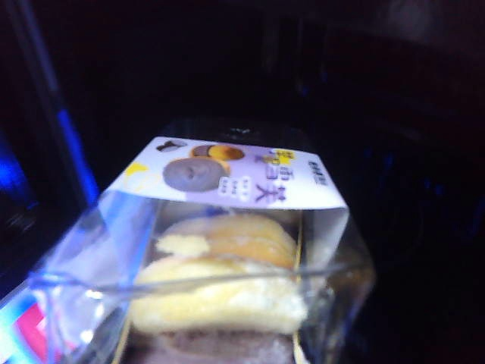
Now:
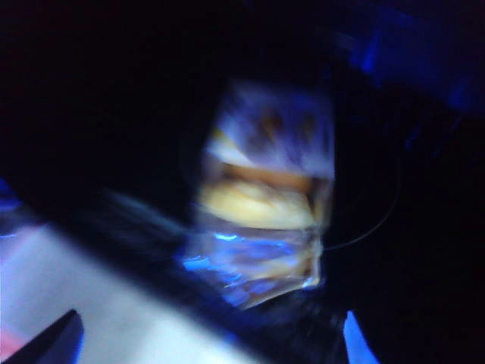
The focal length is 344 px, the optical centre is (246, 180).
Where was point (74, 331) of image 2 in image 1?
on the gripper
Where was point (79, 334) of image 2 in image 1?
on the gripper
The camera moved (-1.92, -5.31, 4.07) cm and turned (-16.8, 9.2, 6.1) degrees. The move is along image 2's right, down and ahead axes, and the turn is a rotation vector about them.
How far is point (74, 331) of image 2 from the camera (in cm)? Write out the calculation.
In image 1: it moves with the camera, so can't triangulate
Depth ≈ 8.5 cm
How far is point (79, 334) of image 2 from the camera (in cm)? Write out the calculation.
In image 1: it moves with the camera, so can't triangulate
Depth ≈ 8.6 cm
